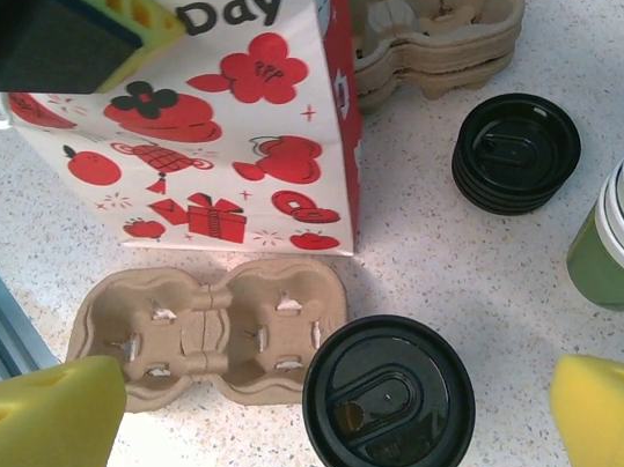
Answer true or false: the carrier at (206, 333) is to the left of the coffee at (388, 400).
Answer: true
If the frame were rotated by two half-turns, where would the coffee at (388, 400) sit relative to the carrier at (206, 333), left or right?
Answer: right
